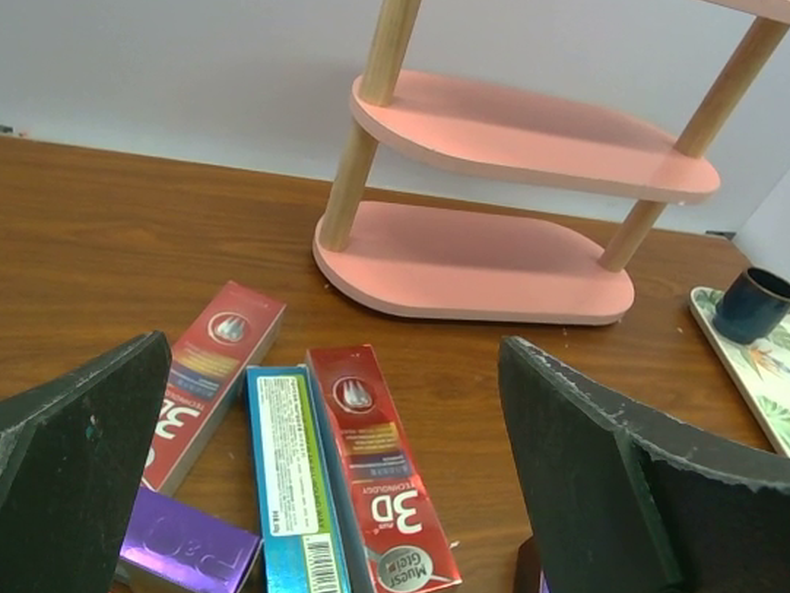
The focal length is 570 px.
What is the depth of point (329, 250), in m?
0.589
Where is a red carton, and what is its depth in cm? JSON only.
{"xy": [397, 548], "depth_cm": 35.3}
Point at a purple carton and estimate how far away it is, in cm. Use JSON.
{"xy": [180, 552], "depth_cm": 31.0}
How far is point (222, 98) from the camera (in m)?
0.696
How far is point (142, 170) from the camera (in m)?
0.666
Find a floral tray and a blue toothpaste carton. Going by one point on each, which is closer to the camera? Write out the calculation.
Floral tray: pixel (773, 370), depth ≈ 66.8 cm
Blue toothpaste carton: pixel (303, 549), depth ≈ 33.8 cm
Depths: 33.8 < 66.8
Answer: blue toothpaste carton
